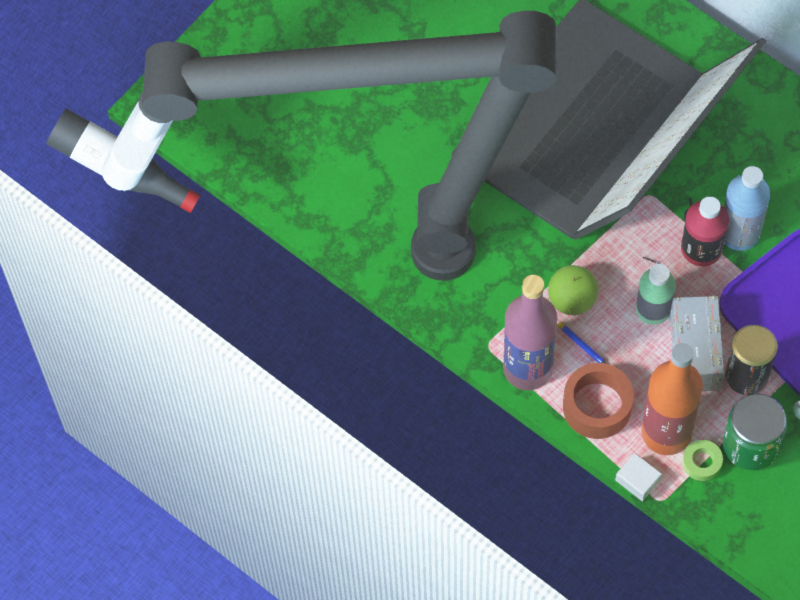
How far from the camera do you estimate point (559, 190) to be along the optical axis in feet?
13.082

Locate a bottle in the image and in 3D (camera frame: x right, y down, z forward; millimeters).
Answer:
[704,232], at (459, -102, 3844)

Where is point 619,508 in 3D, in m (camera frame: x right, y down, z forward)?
(0.405, 0.385, 4.704)

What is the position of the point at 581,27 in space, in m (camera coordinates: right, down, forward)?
(0.292, -0.439, 4.107)

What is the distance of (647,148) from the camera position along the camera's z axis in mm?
3975

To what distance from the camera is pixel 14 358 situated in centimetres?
485.5

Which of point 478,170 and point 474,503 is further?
point 474,503

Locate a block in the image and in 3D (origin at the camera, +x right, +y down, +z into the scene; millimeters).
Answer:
[638,477], at (352, 262, 3767)

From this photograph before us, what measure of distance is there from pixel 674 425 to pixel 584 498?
40.54 inches

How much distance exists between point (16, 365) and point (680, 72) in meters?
1.493

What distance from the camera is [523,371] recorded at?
3.797 metres

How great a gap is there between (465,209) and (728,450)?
20.84 inches

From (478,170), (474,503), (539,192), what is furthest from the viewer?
(474,503)

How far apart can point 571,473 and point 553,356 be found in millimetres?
964

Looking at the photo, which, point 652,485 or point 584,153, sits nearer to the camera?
point 652,485

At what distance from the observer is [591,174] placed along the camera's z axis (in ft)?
13.115

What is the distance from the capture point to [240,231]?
4955 mm

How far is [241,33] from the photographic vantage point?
413.0 cm

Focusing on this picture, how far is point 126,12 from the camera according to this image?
5165 millimetres
